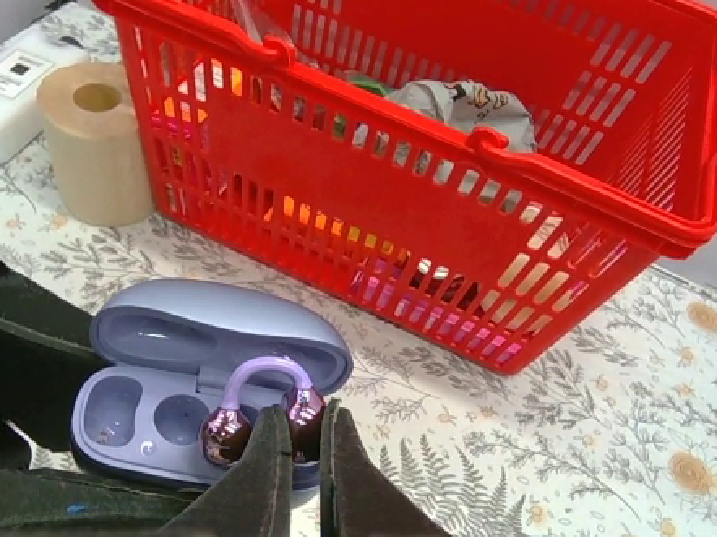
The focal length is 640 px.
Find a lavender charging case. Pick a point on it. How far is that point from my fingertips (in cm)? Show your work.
Where the fingertips would meet: at (309, 423), depth ≈ 14.9 cm
Lavender charging case: at (176, 338), depth ≈ 15.1 cm
Ahead = object depth - fingertip depth = 15.1 - 14.9 = 0.2 cm
Right of the fingertips ≈ -3.2 cm
Down from the fingertips ≈ -2.0 cm
Total distance = √(ahead² + right² + down²) = √(0.2² + (-3.2)² + (-2.0)²) = 3.8 cm
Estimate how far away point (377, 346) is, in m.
0.589
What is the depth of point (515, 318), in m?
0.519
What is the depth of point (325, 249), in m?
0.552
